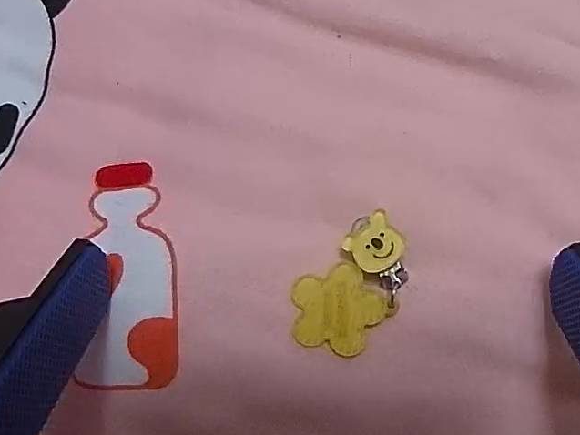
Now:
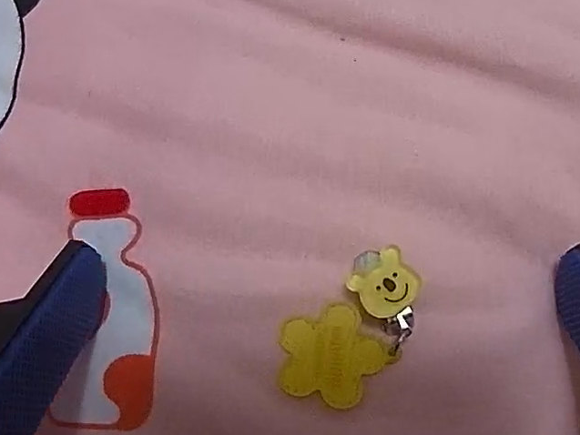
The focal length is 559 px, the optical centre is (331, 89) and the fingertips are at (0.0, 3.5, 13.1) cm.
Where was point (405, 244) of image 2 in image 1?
[393, 210]
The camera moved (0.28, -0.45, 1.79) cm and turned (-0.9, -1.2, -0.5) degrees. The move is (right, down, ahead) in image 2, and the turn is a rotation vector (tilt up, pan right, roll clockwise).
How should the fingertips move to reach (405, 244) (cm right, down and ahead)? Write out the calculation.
Match in image 1: (393, 210)
Lens distortion: small
With the camera's turn undone = (393, 210) rotated by (0.9, 1.2, 0.5) degrees = (404, 202)
Shift in y = 202 - 244 = -42 px
Pixels from centre = 202 - 89 = 113 px
Depth = (focal length × move down - pixels from centre × move ahead) / shift = (559 × (-0.45) - 113 × 1.79) / (-42) = (-251.55 - 202.27) / (-42) = -453.82 / (-42) = 10.8 cm
Right of the camera = (x - centre x) × depth / focal length = (405 - 331) × 10.8 / 559 = 1.4 cm
Down from the camera = (y - centre y) × depth / focal length = (244 - 89) × 10.8 / 559 = 3.0 cm
Offset = (right, down, depth) - fingertips = (1.4, 3.0, 10.8) - (0.0, 3.5, 13.1) = (1.4, -0.5, -2.3) cm
If I closed now, would that point be between the fingertips? yes
